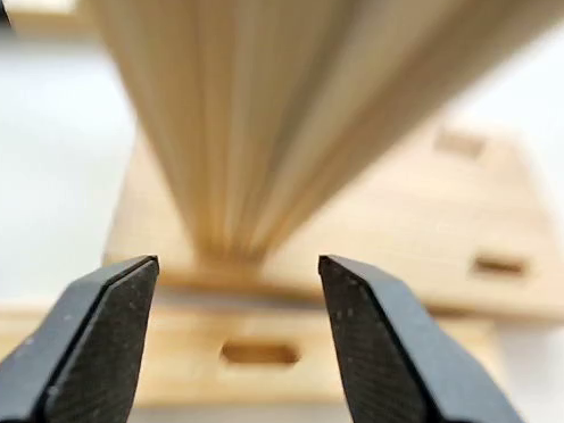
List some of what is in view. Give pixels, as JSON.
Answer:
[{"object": "slotted spare leg", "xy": [257, 353]}]

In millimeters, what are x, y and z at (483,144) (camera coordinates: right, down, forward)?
(101, -33, 187)

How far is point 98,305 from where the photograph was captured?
62 mm

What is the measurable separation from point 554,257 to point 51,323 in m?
0.194

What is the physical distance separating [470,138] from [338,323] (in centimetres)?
14.3

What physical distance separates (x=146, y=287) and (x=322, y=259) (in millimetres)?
48

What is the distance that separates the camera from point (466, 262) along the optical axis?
5.82 inches

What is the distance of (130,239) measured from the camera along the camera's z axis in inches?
4.51

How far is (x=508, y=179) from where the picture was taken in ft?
0.591

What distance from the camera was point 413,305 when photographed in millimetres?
67

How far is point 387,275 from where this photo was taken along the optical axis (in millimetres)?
75

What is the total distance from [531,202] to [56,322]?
19.9cm

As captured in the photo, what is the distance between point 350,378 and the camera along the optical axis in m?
0.075

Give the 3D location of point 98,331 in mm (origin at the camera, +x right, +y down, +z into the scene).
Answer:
(-34, 22, 59)

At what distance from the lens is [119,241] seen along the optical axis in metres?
0.114
